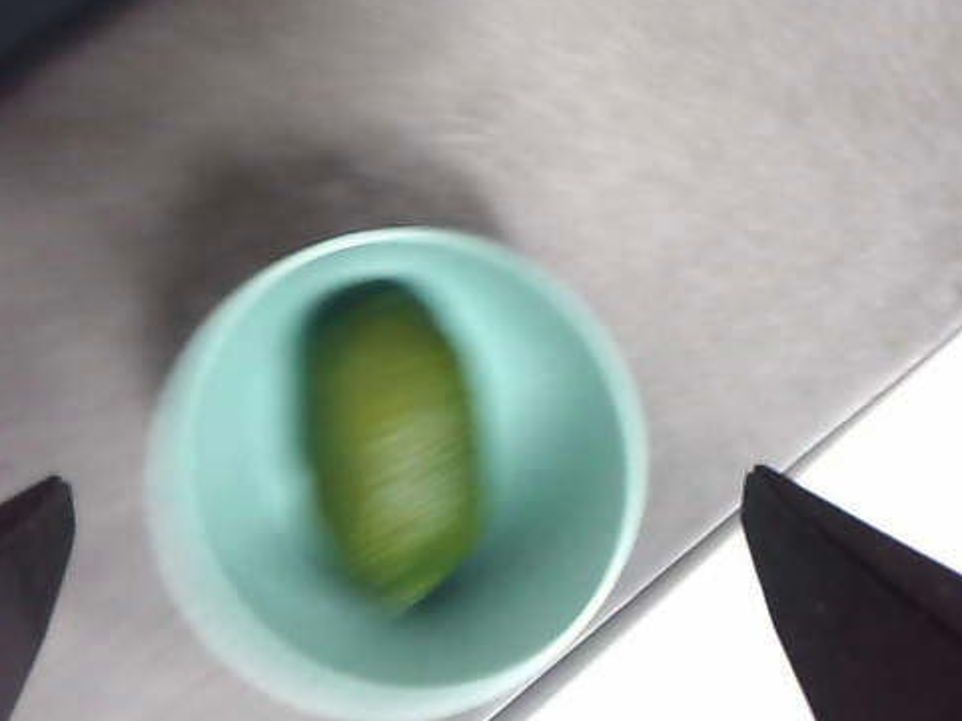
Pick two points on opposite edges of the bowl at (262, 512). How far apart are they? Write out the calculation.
Real size ≈ 12.0 cm
Edge pixels: (199, 332), (589, 617)
Size in the image = √((589 - 199)² + (617 - 332)²) = 483 px
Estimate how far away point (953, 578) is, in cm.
9.0
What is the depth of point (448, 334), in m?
0.246
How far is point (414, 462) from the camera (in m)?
0.238
